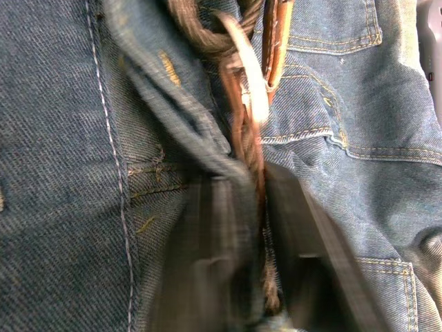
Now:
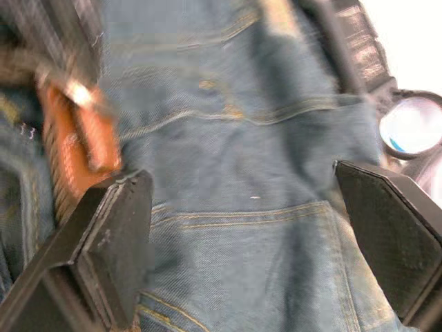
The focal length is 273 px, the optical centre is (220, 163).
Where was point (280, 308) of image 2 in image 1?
out of view
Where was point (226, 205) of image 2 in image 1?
hidden
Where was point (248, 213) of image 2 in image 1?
hidden
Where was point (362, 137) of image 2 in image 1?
out of view
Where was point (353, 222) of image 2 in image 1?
on the gripper
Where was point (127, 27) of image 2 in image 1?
hidden
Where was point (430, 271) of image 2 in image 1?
on the gripper
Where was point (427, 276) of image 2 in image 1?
on the gripper
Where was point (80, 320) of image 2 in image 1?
on the gripper
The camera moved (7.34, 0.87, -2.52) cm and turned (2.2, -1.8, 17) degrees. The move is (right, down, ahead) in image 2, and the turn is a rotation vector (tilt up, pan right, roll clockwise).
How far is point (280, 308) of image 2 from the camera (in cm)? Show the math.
In image 1: out of view, so can't triangulate
Depth ≈ 15.9 cm
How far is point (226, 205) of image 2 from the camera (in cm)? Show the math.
In image 1: hidden, so can't triangulate
Depth ≈ 15.9 cm
